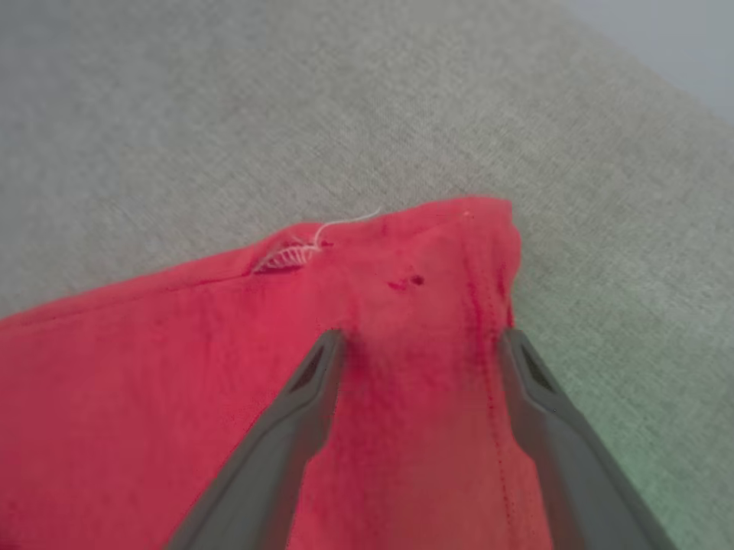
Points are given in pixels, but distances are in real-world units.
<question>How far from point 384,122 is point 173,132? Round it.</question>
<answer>10 cm</answer>
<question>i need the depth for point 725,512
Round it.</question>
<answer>11 cm</answer>
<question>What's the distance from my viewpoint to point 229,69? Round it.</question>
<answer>18 cm</answer>
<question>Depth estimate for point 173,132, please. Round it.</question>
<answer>18 cm</answer>
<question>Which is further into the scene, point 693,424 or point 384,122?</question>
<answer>point 384,122</answer>
